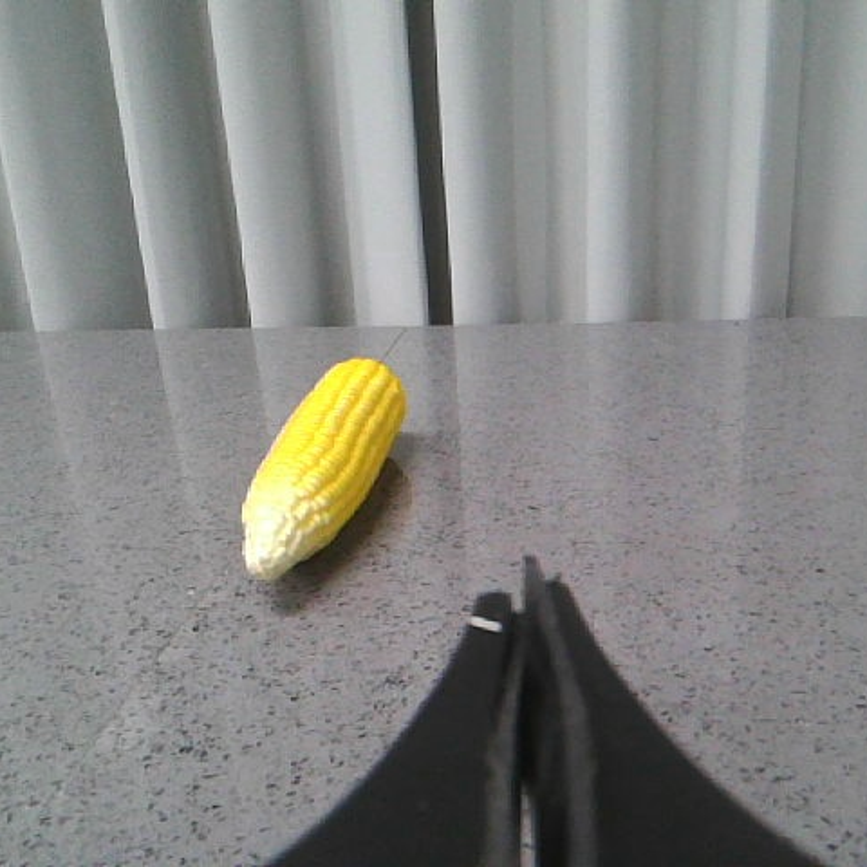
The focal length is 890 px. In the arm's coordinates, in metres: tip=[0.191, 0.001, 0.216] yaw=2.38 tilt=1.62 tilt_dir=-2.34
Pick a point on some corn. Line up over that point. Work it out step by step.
Corn: pixel (322, 465)
Where the gripper would land: below the picture
Offset right in the picture ≈ -0.086 m
Offset up in the picture ≈ 0.235 m
Picture right, in the arm's axes = (cos(yaw), sin(yaw)) = (cos(2.38), sin(2.38)) = (-0.724, 0.690)
Picture up, in the arm's axes = (-sin(yaw), cos(yaw)) = (-0.690, -0.724)
Move = offset right · picture right + offset up · picture up = -0.086 · (-0.724, 0.690) + 0.235 · (-0.690, -0.724) = (-0.100, -0.229) m
Goal = tip + move = (0.191, 0.001) + (-0.100, -0.229) = (0.091, -0.228) m
Length of the move = √((-0.100)² + (-0.229)²) = 0.250 m
Lined up before the move (within 0.02 m)? 0.250 ≥ 0.02, so no
